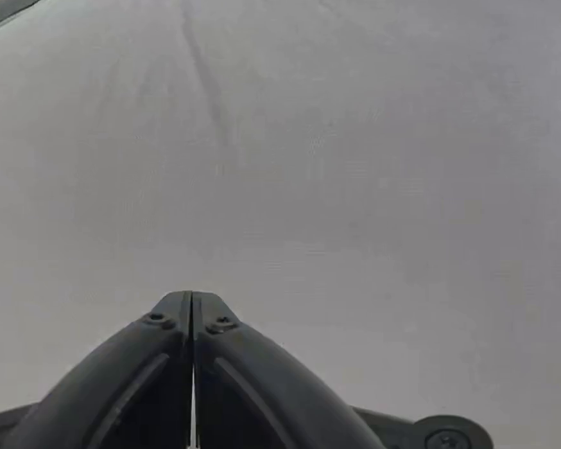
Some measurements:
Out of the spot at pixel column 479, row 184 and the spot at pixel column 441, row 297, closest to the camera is the spot at pixel column 441, row 297.
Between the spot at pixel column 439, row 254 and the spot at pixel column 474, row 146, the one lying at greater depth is the spot at pixel column 474, row 146.
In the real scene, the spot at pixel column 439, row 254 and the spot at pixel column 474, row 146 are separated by 10.8cm, point to point.
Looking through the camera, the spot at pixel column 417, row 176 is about 25.4cm away.
